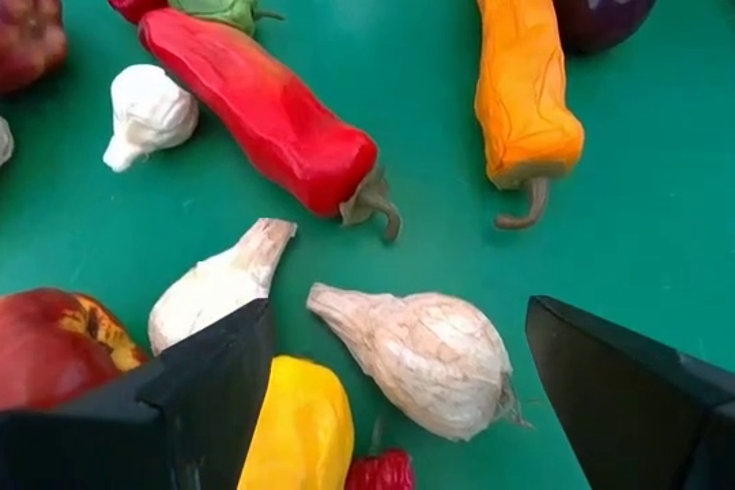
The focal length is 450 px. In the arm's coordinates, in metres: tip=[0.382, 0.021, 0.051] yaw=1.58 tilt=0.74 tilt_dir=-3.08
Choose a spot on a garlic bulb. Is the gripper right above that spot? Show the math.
Garlic bulb: at (423, 347)
Going straight down, the gripper lands at: (393, 341)
Offset right in the image ≈ 0.008 m
Offset up in the image ≈ -0.003 m
Image right, in the arm's axes = (cos(yaw), sin(yaw)) = (cos(1.58), sin(1.58)) = (-0.009, 1.000)
Image up, in the arm's axes = (-sin(yaw), cos(yaw)) = (-1.000, -0.009)
Move = offset right * image right + offset up * image up = 0.008 * (-0.009, 1.000) + (-0.003) * (-1.000, -0.009) = (0.003, 0.008) m
Goal = tip + move = (0.382, 0.021) + (0.003, 0.008) = (0.385, 0.029) m
Length of the move = sqrt(0.003^2 + 0.008^2) = 0.009 m
Lined up (within 0.02 m)? 0.009 < 0.02, so yes
